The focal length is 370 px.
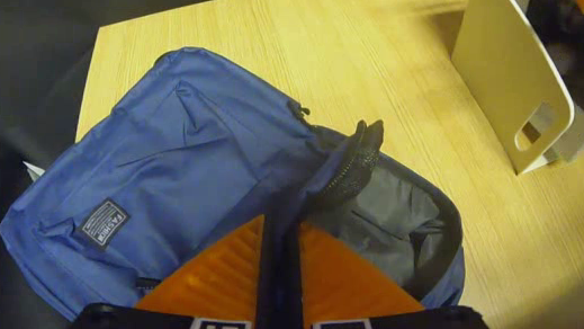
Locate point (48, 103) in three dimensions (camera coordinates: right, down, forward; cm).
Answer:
(-46.7, -10.6, 57.3)

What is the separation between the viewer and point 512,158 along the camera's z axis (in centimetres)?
38.5

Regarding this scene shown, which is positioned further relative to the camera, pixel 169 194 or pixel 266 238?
pixel 169 194

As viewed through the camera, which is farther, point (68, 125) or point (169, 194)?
point (68, 125)

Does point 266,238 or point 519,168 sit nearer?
point 266,238

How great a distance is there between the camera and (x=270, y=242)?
0.430 feet

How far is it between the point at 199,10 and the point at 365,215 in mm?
469

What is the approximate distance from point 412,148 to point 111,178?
32.3 cm

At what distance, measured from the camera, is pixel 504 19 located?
0.32m

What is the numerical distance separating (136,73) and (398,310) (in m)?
0.52

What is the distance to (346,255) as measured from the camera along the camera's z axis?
0.12m

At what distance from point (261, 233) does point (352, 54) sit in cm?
41.6

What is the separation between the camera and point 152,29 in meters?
0.53

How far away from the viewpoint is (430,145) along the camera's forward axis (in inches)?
16.13

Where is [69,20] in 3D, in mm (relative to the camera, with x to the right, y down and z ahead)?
(-381, -254, 480)

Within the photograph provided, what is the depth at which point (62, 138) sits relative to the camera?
65.3 cm

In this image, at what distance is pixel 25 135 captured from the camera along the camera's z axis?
57.7 centimetres
